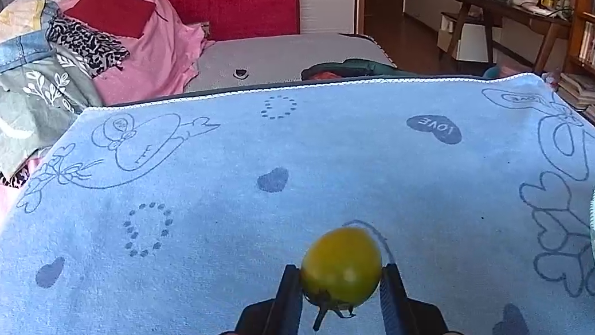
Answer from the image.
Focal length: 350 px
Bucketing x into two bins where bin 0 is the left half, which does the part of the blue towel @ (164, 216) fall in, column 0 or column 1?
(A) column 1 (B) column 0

(B) column 0

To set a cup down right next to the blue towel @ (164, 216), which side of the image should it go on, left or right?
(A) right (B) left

(B) left

